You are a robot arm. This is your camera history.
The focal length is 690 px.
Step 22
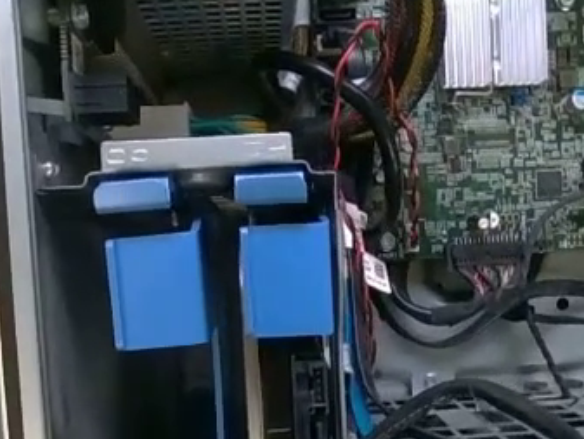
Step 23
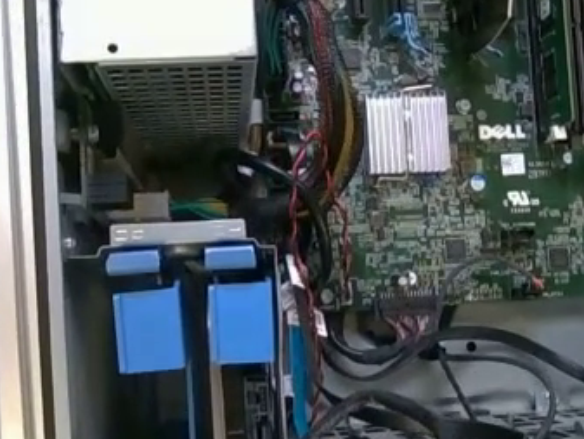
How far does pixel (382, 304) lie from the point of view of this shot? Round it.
about 14 inches
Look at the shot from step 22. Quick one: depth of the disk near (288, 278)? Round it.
about 6 inches
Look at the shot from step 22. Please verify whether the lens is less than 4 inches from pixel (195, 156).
nope
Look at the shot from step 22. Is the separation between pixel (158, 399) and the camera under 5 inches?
nope
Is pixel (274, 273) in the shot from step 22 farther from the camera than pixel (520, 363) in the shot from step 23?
nope
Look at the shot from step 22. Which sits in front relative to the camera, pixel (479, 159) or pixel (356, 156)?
pixel (356, 156)
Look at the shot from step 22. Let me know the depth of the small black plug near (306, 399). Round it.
about 6 inches
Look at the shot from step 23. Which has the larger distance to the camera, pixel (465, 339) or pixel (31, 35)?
pixel (465, 339)
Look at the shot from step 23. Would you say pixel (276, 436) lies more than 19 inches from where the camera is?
nope
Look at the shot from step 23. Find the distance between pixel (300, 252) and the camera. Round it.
about 13 inches
